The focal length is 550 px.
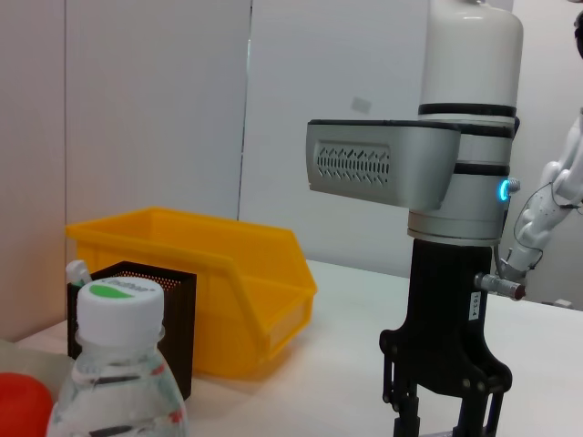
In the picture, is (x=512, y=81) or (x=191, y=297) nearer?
(x=512, y=81)

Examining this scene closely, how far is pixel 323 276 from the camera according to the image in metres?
0.850

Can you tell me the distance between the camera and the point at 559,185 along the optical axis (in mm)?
1832

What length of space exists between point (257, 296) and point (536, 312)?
16.13 inches

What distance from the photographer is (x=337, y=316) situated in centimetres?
69.4

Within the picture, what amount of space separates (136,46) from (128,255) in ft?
0.916

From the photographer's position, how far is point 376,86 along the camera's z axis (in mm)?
871

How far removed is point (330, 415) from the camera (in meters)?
0.472

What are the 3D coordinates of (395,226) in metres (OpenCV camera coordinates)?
(0.180, 0.009, 0.907)

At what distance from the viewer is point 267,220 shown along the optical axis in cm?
96.4

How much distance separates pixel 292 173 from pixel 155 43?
33.0 cm

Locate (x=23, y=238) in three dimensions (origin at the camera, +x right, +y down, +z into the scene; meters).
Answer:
(-0.259, 0.017, 0.553)

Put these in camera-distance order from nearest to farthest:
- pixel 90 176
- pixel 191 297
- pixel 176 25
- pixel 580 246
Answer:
1. pixel 191 297
2. pixel 90 176
3. pixel 176 25
4. pixel 580 246

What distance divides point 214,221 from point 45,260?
18.0 cm

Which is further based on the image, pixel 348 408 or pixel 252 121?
pixel 252 121

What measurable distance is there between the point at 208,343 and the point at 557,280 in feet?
7.858

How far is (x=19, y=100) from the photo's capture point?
0.524 meters

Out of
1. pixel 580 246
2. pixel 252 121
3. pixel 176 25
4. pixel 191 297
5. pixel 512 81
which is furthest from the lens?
pixel 580 246

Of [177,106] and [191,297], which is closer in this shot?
[191,297]

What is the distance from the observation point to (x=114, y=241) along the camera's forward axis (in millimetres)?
518

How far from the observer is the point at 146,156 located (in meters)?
0.711

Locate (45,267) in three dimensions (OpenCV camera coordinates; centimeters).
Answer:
(-25.2, 4.9, 58.7)

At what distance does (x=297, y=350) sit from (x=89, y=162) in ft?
1.012
